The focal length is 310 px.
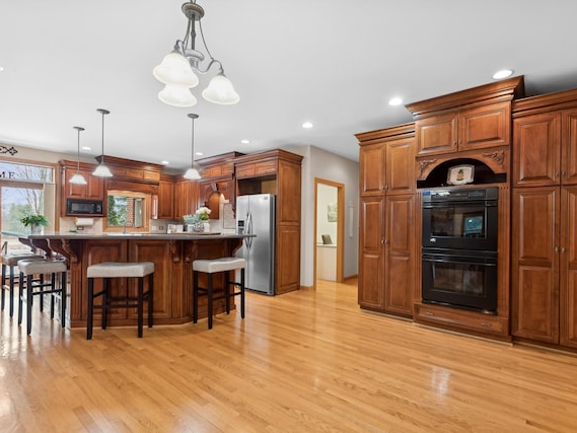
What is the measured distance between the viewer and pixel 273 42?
2.39 metres

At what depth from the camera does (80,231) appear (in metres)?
6.07

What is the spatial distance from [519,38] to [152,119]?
4.10 m

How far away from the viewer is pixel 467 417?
1.84 meters

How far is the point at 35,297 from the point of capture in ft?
16.2

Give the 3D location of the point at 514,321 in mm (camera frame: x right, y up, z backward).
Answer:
(2211, -1030, -2932)

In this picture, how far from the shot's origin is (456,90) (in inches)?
122

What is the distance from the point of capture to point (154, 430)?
5.67 feet

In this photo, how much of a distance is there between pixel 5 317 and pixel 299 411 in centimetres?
393

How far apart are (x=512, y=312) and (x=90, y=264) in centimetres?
440

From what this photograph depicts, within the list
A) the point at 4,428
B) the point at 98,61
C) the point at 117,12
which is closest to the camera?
the point at 4,428

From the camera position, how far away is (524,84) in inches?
117

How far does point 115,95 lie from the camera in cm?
348

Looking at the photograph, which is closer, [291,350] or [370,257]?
[291,350]

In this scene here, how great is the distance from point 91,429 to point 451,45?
11.5 feet

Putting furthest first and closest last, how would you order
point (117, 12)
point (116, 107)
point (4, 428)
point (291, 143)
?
point (291, 143)
point (116, 107)
point (117, 12)
point (4, 428)

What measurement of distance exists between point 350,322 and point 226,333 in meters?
1.44

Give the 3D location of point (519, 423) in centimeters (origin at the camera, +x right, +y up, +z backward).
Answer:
(137, -122, -178)

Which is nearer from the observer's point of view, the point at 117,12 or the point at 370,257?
the point at 117,12

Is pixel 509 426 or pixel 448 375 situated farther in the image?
pixel 448 375

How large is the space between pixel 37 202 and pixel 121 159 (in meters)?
1.66

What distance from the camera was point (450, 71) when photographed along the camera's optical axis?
2750 millimetres

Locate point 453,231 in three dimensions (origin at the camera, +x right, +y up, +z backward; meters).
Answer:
(1.79, -0.16, -3.26)
